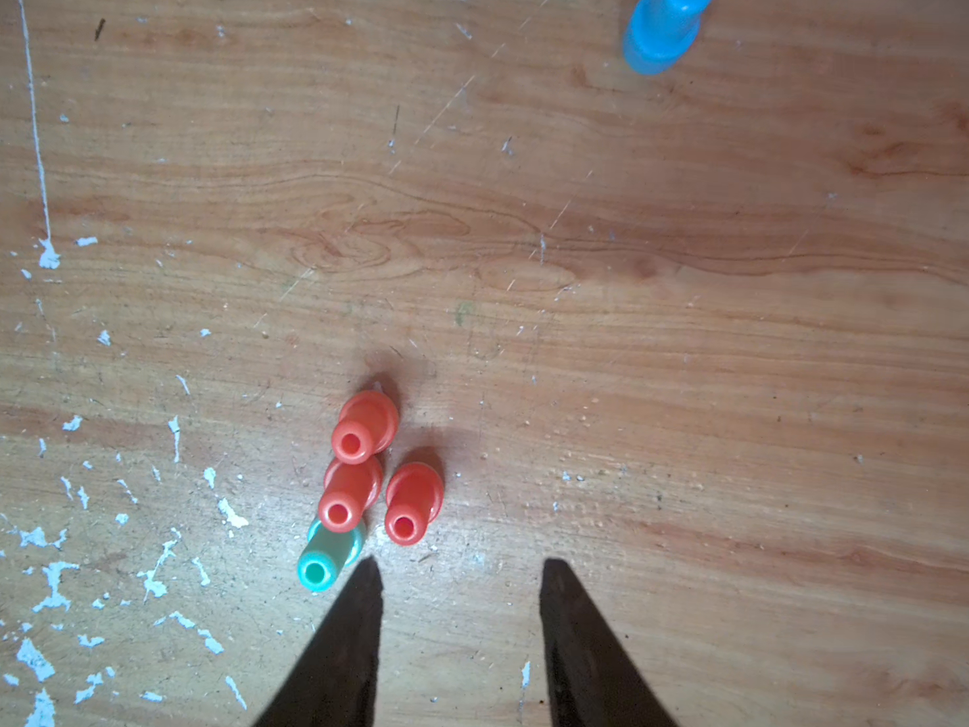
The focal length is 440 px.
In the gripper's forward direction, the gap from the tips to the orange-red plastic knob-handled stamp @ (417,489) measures 81 millimetres.
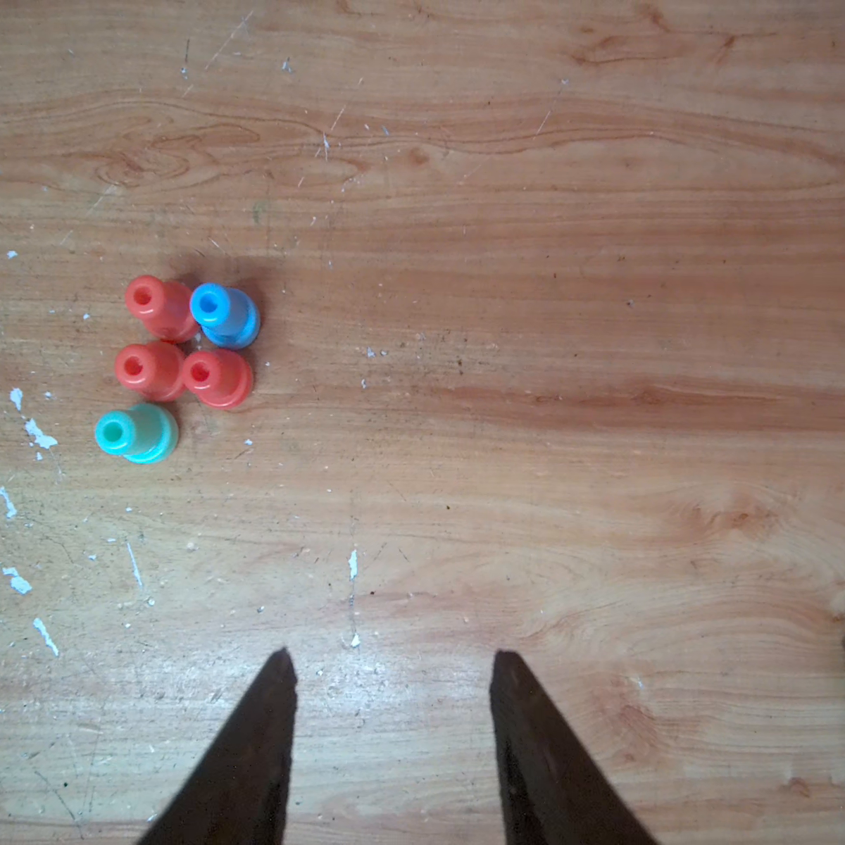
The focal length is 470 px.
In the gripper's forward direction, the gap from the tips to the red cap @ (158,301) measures 133 millimetres.
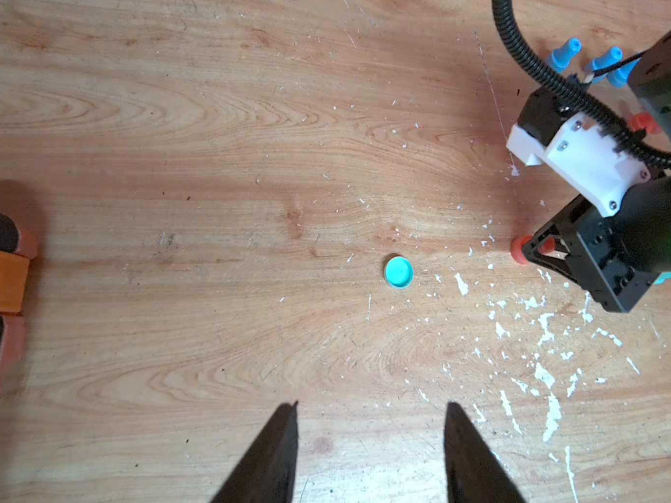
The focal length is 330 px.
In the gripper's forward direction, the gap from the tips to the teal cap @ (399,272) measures 188 millimetres.
